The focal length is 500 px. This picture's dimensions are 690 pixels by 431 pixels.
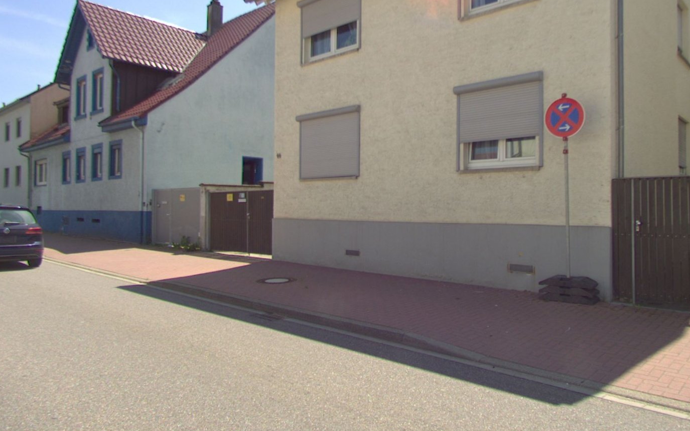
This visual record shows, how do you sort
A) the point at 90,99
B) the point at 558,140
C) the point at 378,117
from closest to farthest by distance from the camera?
the point at 558,140 < the point at 378,117 < the point at 90,99

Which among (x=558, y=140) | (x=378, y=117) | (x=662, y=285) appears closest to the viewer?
(x=662, y=285)

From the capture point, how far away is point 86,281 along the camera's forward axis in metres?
10.9

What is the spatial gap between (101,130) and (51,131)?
10.5m

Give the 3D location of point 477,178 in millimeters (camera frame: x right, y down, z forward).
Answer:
(2344, -626, 8634)

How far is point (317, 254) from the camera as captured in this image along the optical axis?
11.6m

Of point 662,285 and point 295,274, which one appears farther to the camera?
point 295,274

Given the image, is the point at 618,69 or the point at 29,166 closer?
the point at 618,69

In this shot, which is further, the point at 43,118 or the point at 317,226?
the point at 43,118

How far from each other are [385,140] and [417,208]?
157 cm

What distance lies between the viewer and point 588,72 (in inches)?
283

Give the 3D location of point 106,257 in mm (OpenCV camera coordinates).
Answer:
(-6938, 1179, 15264)

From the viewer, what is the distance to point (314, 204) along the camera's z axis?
38.6 ft

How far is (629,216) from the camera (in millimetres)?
6891

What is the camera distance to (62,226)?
24.5 m

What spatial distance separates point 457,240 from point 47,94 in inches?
1109

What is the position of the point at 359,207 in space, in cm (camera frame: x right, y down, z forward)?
(32, -16, 1074)

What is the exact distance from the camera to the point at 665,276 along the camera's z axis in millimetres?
6604

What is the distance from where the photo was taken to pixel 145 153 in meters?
18.2

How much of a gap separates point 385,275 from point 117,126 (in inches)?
533

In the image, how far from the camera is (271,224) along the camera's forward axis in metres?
13.4

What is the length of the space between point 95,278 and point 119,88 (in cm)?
1150

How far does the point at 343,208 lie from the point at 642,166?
5881 millimetres
